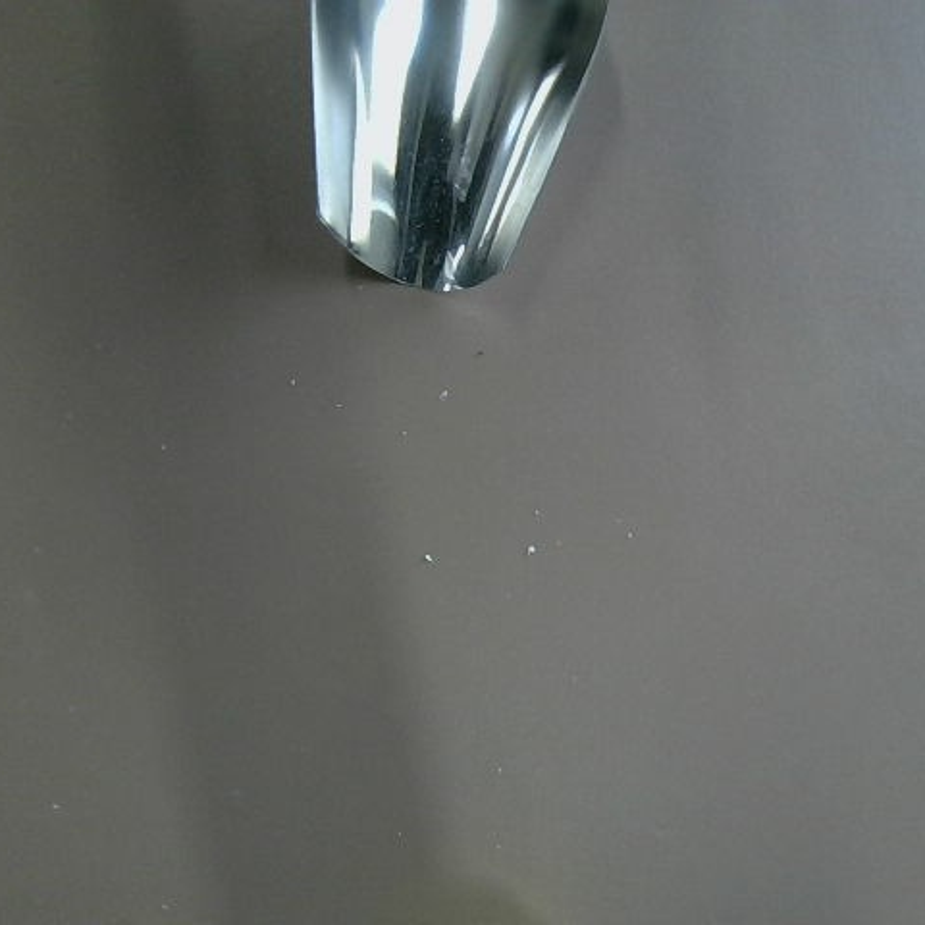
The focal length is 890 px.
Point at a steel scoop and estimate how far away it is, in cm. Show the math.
Location: (446, 97)
Edges: (317, 145), (557, 145)
Apparent size = 557 - 317 = 240 px
True size: about 8.1 cm
Distance from the camera = focal length * true size / apparent size = 890 * 8.1 / 240 = 30.0 cm
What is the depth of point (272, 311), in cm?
33.3
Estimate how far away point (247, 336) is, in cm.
33.3
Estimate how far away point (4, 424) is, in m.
0.332
